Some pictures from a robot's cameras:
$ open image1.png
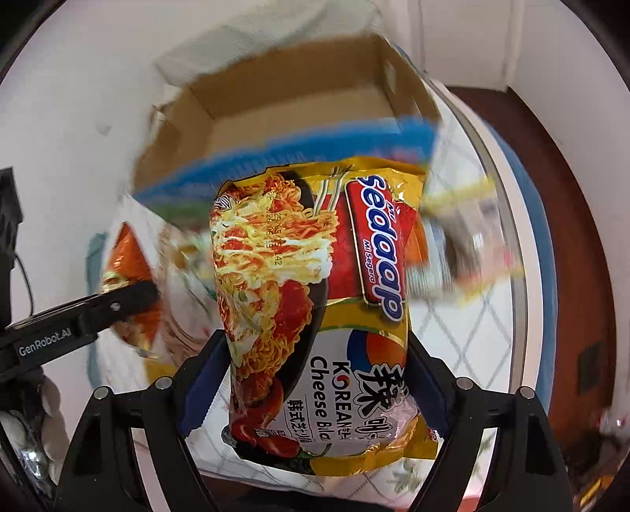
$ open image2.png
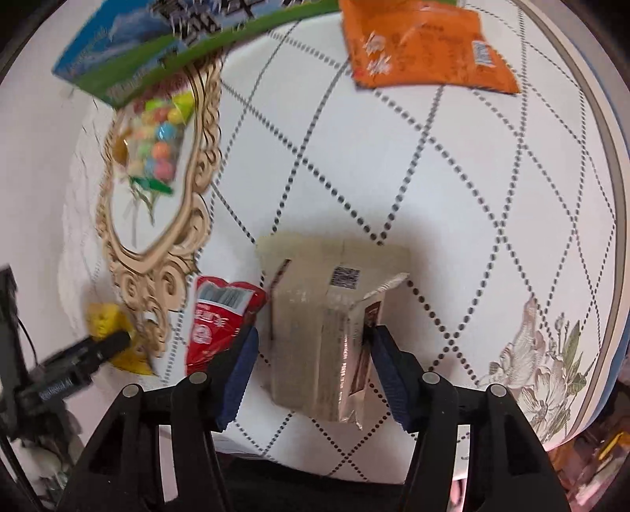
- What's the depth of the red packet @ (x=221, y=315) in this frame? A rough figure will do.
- Maybe 125 mm.
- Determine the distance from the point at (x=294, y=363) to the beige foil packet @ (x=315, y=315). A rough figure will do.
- roughly 31 mm
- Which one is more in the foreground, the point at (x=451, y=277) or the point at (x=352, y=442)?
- Closer: the point at (x=451, y=277)
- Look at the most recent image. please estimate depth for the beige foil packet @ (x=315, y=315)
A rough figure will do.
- 110 mm from the camera.
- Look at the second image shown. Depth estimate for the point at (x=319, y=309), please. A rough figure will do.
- Around 109 mm.
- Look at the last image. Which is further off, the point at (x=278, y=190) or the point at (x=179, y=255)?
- The point at (x=179, y=255), by depth.
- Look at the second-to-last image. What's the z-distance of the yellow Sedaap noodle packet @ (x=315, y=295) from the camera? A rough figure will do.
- Maybe 91 mm.
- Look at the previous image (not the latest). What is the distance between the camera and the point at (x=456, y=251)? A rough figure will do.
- Roughly 217 mm.
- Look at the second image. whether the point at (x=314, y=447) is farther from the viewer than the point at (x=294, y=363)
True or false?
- true
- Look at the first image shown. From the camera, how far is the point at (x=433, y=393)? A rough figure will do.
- Roughly 72 mm.
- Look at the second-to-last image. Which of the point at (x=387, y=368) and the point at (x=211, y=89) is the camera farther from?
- The point at (x=211, y=89) is the more distant one.
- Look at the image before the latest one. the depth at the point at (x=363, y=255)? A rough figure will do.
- Close to 94 mm.
